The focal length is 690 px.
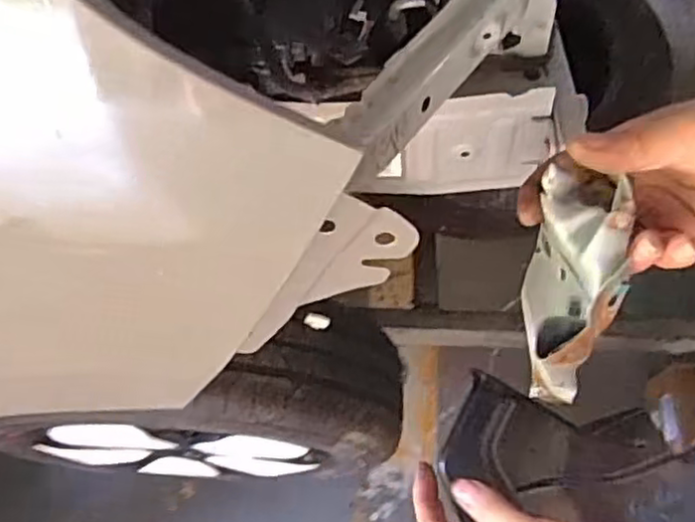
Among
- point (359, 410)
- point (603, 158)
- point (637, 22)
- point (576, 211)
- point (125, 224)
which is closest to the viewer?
point (603, 158)

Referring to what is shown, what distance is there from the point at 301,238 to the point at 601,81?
850 millimetres

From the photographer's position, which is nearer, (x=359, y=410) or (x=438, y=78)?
(x=438, y=78)

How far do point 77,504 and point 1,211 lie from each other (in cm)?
94.3

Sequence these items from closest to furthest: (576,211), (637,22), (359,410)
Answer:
(576,211), (359,410), (637,22)

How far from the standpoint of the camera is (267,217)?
53.9 cm

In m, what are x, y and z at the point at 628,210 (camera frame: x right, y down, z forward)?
(0.137, -0.025, 0.343)

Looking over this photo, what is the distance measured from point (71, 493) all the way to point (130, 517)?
0.388 ft

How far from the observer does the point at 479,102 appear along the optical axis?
672mm

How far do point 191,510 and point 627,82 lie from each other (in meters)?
1.10

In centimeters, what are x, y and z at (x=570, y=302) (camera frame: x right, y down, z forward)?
(11.9, 2.2, 37.4)

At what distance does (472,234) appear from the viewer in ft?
3.75

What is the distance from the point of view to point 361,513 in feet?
4.12

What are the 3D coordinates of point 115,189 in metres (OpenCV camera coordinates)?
(-0.176, -0.054, 0.511)

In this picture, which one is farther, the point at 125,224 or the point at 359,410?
the point at 359,410

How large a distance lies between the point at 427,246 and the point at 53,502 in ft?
2.73

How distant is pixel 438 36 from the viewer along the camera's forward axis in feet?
1.60

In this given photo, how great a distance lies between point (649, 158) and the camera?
0.34 meters

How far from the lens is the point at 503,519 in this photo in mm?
422

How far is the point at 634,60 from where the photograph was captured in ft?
3.92

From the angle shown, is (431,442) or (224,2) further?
(431,442)

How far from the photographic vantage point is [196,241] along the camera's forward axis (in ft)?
1.77

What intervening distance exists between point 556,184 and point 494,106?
1.073ft
